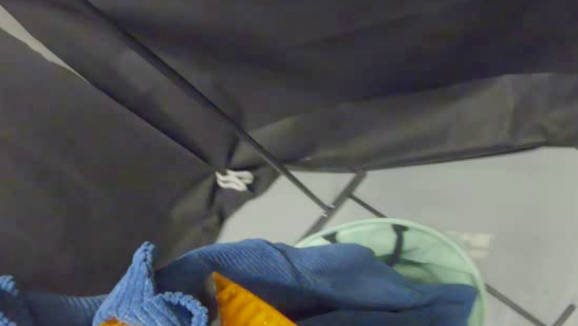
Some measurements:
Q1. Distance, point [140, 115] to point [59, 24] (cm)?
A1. 51.8

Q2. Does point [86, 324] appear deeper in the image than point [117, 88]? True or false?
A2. False

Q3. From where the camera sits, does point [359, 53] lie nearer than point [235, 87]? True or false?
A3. True

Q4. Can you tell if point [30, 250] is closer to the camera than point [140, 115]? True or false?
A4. True

